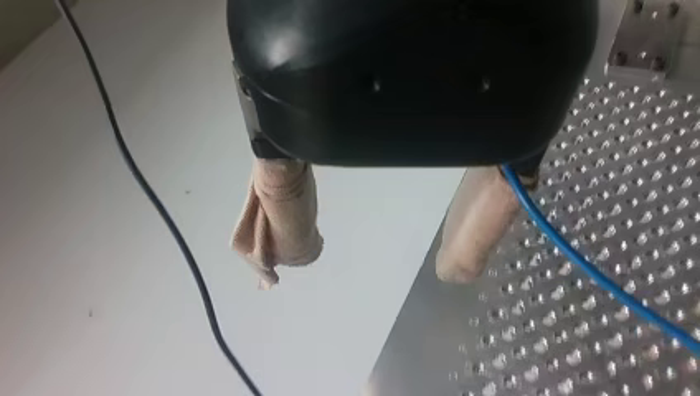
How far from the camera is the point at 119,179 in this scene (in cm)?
148.8

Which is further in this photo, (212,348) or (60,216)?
(60,216)

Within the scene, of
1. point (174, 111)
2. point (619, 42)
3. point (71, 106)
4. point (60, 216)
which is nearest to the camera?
point (619, 42)

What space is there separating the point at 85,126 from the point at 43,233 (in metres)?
0.424

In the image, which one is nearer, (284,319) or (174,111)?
(284,319)

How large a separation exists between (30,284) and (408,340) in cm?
132.5

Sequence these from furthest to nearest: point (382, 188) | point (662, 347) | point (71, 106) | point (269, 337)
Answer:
point (71, 106)
point (382, 188)
point (269, 337)
point (662, 347)

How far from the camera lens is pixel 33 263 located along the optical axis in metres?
1.359

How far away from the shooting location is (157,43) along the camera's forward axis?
185.7cm

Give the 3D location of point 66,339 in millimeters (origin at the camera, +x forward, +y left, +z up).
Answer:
(1204, 691, -300)

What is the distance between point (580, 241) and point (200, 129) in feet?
4.499

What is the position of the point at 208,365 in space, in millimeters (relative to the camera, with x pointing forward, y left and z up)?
(1104, 322, -333)

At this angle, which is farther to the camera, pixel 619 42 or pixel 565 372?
pixel 619 42

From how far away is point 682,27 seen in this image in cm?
45.8

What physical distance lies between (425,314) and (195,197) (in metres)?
1.148

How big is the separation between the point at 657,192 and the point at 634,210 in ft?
0.080

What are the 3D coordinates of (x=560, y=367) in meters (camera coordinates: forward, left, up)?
(0.310, -0.126, -0.095)

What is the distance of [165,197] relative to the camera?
55.18 inches

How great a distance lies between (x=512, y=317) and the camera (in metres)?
0.334

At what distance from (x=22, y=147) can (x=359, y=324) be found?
1.338 metres

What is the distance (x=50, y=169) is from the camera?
1.576 metres

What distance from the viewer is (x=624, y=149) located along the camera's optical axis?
0.395m

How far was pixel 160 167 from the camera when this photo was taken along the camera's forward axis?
1477 millimetres
